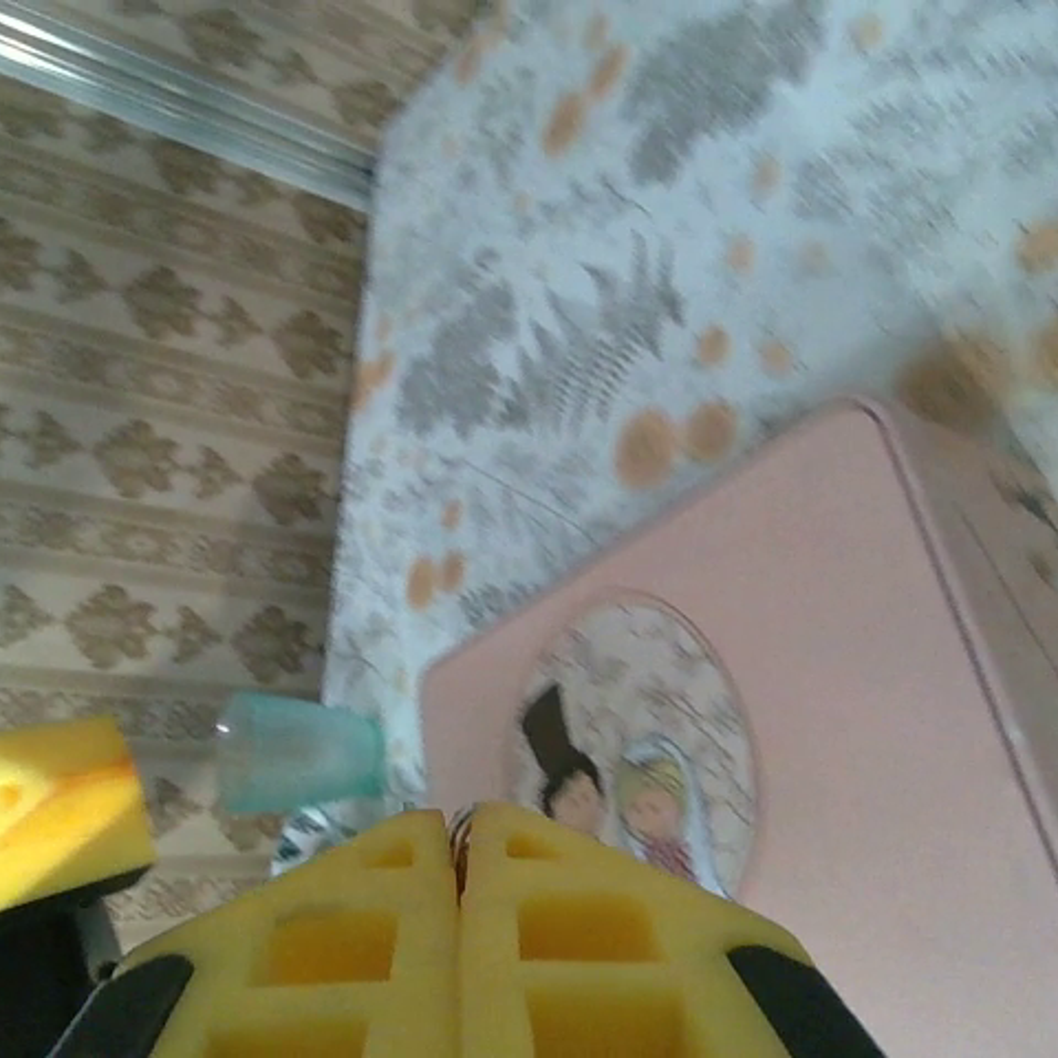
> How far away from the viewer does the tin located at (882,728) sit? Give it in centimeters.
Around 20.3 cm.
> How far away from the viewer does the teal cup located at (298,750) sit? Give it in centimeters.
Around 55.0 cm.
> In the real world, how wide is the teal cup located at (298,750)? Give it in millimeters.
71 mm wide.
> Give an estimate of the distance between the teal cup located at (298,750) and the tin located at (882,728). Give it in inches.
About 16.2 in, straight-line.
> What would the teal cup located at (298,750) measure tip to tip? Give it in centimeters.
Probably 11.2 cm.
